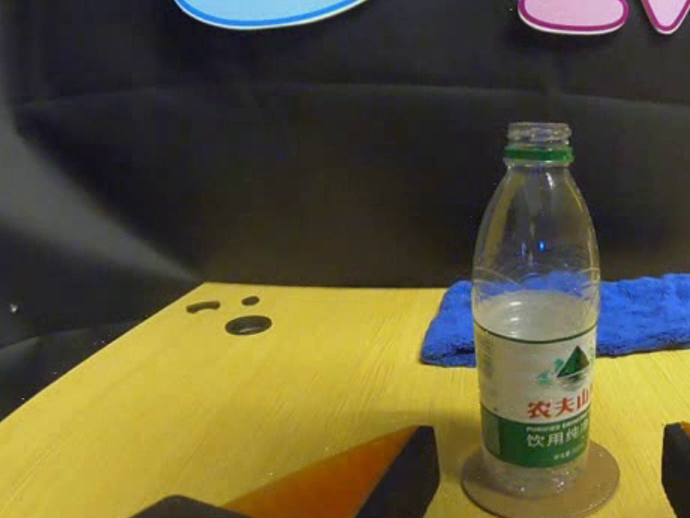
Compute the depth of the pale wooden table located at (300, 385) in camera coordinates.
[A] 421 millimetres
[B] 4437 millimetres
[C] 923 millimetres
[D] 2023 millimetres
A
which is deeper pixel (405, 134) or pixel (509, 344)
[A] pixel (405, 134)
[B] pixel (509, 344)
A
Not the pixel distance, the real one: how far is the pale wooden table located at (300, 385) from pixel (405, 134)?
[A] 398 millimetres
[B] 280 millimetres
B
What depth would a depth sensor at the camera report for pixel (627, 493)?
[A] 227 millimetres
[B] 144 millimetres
A
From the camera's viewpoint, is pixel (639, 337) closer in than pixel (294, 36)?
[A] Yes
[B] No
A
